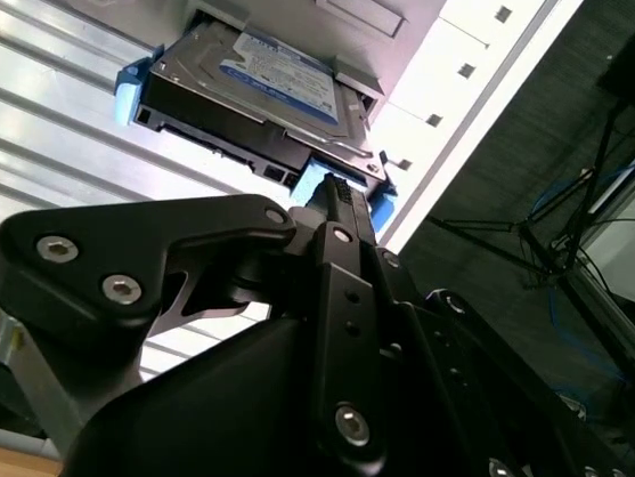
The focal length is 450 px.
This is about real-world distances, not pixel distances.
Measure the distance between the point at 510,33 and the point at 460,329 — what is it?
0.870 feet

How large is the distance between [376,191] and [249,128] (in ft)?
0.187

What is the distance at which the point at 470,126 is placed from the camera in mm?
336

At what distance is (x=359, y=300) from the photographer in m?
0.095

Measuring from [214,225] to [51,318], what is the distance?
1.54 inches

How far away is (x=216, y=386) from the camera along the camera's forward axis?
0.224ft

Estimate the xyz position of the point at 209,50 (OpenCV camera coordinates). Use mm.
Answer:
(-49, -85, 202)

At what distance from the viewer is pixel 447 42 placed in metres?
0.302

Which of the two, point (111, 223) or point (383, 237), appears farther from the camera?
point (383, 237)

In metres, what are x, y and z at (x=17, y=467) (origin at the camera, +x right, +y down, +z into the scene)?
(-0.528, 0.403, 0.775)

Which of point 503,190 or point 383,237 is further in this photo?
point 503,190

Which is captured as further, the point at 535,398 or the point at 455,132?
the point at 455,132

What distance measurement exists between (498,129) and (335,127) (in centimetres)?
111.0

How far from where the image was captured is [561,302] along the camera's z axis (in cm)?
152.6

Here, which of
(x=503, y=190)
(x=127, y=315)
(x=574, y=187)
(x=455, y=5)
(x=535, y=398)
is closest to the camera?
(x=127, y=315)

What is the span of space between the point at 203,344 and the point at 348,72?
301mm

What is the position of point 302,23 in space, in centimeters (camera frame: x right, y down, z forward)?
(-0.9, -13.7, 28.5)

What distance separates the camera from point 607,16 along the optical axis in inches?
40.89

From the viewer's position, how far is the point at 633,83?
1.055 metres

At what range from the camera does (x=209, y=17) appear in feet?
0.824

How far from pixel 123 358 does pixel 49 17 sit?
0.997 feet

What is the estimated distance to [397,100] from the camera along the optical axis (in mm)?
323

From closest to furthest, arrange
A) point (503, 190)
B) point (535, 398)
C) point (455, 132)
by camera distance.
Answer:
point (535, 398)
point (455, 132)
point (503, 190)
